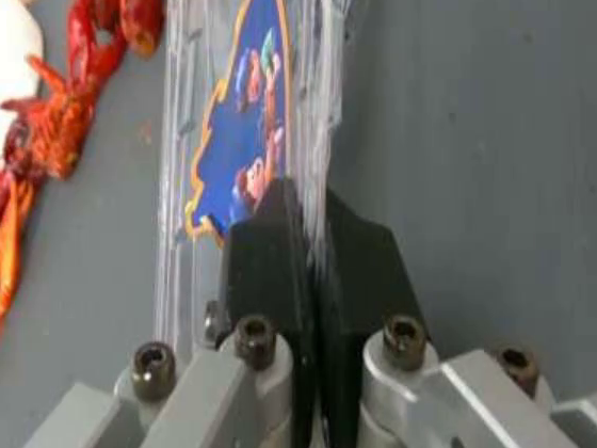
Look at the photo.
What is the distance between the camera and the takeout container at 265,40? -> ~6 inches
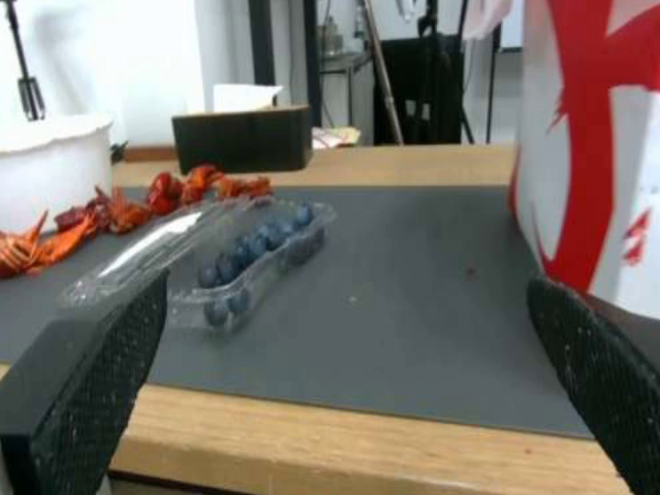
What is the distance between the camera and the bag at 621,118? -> ~9 inches
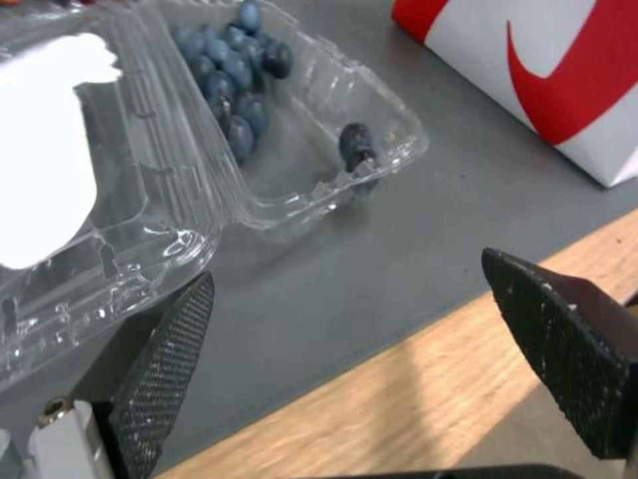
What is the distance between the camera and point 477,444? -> ~5 inches
